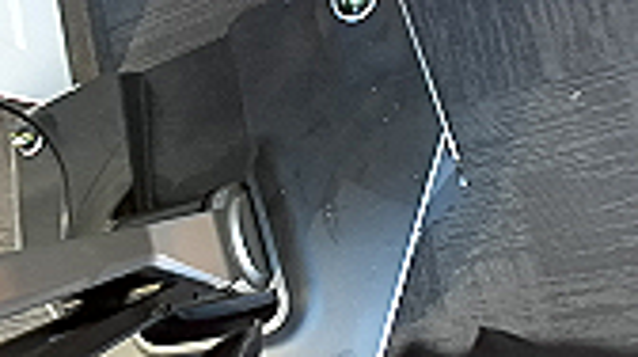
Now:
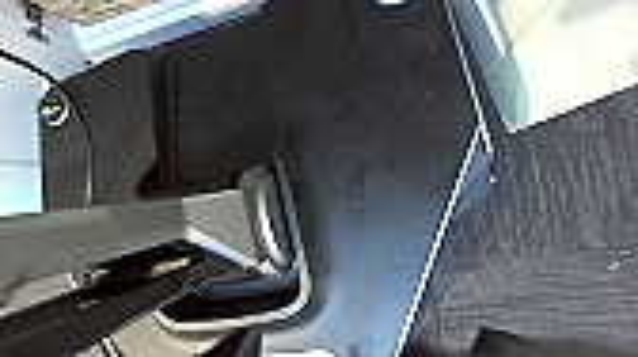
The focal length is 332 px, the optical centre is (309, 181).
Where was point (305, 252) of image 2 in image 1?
[282, 268]
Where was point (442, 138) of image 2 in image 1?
[409, 147]
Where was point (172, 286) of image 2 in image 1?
[142, 314]
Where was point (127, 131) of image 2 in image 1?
[102, 156]
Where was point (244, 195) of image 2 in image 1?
[214, 217]
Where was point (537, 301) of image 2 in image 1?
[521, 300]
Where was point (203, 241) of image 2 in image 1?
[172, 263]
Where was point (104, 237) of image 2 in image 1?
[64, 268]
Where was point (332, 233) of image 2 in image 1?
[308, 246]
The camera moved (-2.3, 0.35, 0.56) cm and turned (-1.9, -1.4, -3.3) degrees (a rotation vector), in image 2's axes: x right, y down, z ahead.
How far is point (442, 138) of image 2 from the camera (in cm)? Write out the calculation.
Same point in image 1: (409, 147)
Lens distortion: small
Without the rotation = (409, 147) rotated by (1.9, 1.4, 3.3) degrees = (420, 142)
Parallax in x = 420 - 442 = -22 px
Pixels from centre = 420 - 309 = 111 px
Depth = (focal length · move right - pixels from centre · move ahead) / parallax = (332 · (-2.3) - 111 · 0.56) / (-22) = (-763.6 - 62.16) / (-22) = -825.76 / (-22) = 37.5 cm
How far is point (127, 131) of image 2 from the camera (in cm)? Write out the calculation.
Same point in image 1: (102, 156)
Lens distortion: small
Without the rotation = (102, 156) rotated by (1.9, 1.4, 3.3) degrees = (114, 134)
Parallax in x = 114 - 127 = -13 px
Pixels from centre = 114 - 309 = -195 px
Depth = (focal length · move right - pixels from centre · move ahead) / parallax = (332 · (-2.3) - (-195) · 0.56) / (-13) = (-763.6 - (-109.2)) / (-13) = -654.4 / (-13) = 50.3 cm
